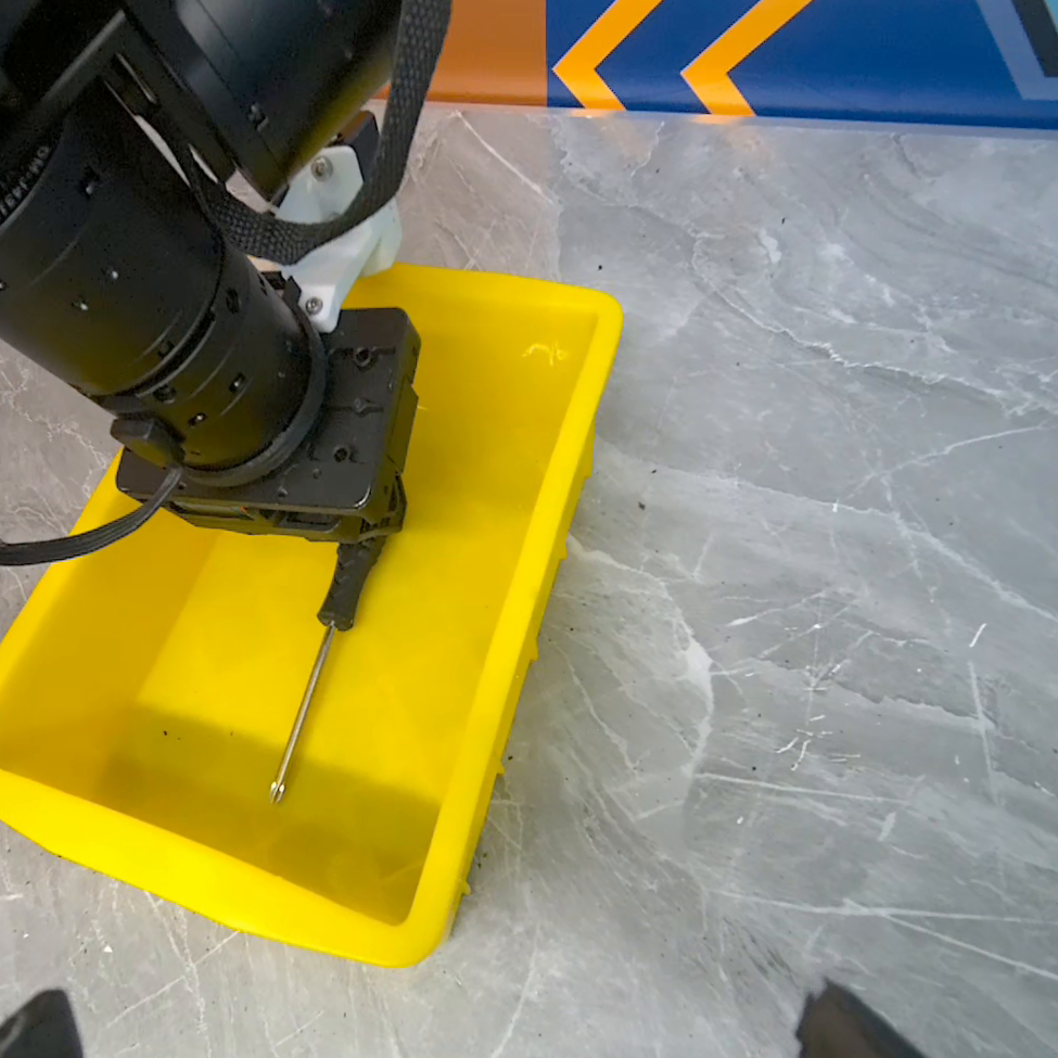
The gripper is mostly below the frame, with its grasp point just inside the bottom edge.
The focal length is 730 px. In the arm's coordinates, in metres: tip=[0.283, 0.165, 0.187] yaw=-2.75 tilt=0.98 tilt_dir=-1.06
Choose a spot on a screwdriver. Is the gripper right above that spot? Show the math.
Screwdriver: pixel (344, 599)
Where the gripper would land: (531, 1049)
Gap right in the image ≈ -0.072 m
Gap up in the image ≈ 0.158 m
Image right, in the arm's axes = (cos(yaw), sin(yaw)) = (cos(-2.75), sin(-2.75)) = (-0.924, -0.382)
Image up, in the arm's axes = (-sin(yaw), cos(yaw)) = (0.382, -0.924)
Move = gap right × image right + gap up × image up = -0.072 × (-0.924, -0.382) + 0.158 × (0.382, -0.924) = (0.127, -0.118) m
New position = tip + move = (0.283, 0.165) + (0.127, -0.118) = (0.410, 0.047) m
Distance to move = √(0.127² + (-0.118)²) = 0.173 m
Lined up (within 0.02 m)? 0.173 ≥ 0.02, so no
